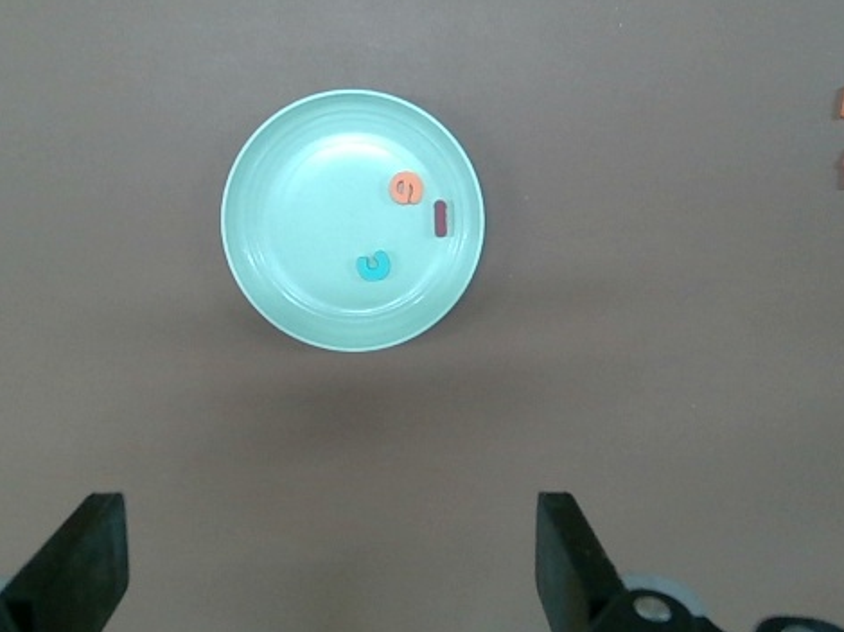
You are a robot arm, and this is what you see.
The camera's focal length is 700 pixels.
How far is the green plate at (338, 250) from my fingertips?
Options: 151.9 cm | 76.3 cm | 38.3 cm | 19.2 cm
Answer: 38.3 cm
